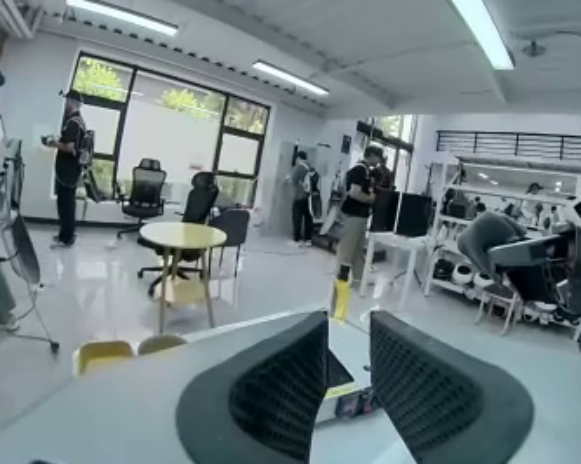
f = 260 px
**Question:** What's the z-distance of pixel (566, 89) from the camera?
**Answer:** Around 192 centimeters.

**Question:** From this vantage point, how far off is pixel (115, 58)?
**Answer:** Around 341 centimeters.

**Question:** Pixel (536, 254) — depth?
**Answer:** Around 23 centimeters.

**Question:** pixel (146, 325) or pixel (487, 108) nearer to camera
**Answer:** Pixel (146, 325).

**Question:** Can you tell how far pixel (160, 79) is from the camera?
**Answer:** Around 397 centimeters.

